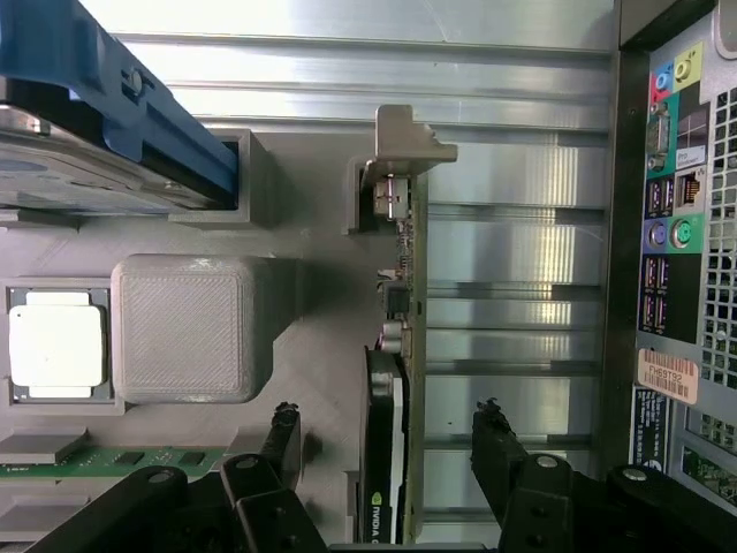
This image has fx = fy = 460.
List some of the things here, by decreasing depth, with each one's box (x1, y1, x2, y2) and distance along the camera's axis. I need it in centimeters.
- gray plastic block: [0, 495, 90, 543], 21.4 cm
- gray plastic block: [0, 278, 127, 416], 21.0 cm
- computer processor: [7, 287, 114, 406], 20.8 cm
- gray plastic block: [0, 427, 88, 464], 20.8 cm
- gray plastic block: [0, 209, 78, 229], 19.8 cm
- gray plastic block: [168, 130, 276, 230], 19.2 cm
- gray plastic block: [342, 153, 371, 235], 18.4 cm
- gray plastic block: [112, 255, 297, 403], 8.4 cm

